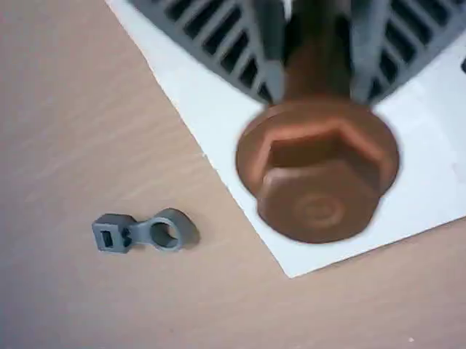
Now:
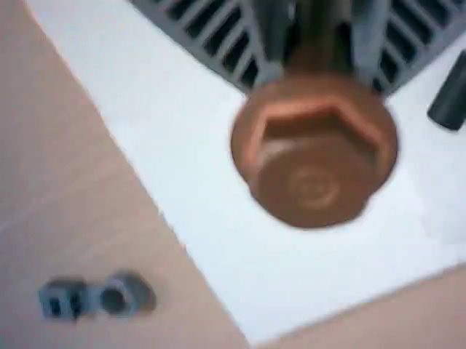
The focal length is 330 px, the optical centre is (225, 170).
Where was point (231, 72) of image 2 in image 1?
on the gripper
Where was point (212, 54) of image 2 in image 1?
on the gripper
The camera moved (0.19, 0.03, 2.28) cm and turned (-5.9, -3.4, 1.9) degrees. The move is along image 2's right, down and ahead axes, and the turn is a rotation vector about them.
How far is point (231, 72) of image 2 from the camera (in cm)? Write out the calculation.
In image 1: it moves with the camera, so can't triangulate
Estimated depth ~ 7.5 cm
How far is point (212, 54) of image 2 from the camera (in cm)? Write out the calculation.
In image 1: it moves with the camera, so can't triangulate
Estimated depth ~ 7.0 cm
